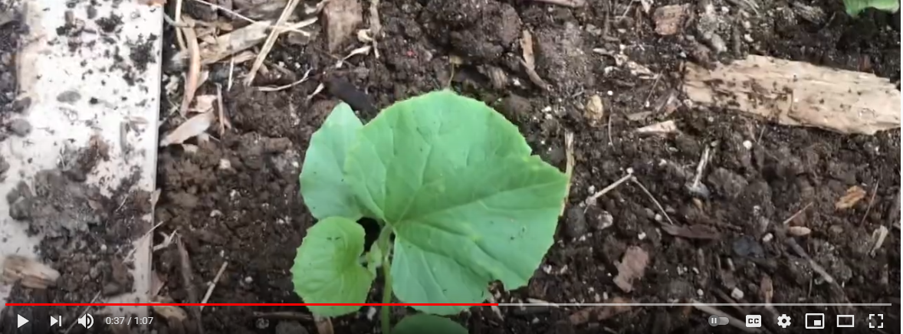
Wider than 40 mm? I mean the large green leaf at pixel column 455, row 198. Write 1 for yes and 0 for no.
1
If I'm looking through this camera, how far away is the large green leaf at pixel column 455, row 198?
423 mm
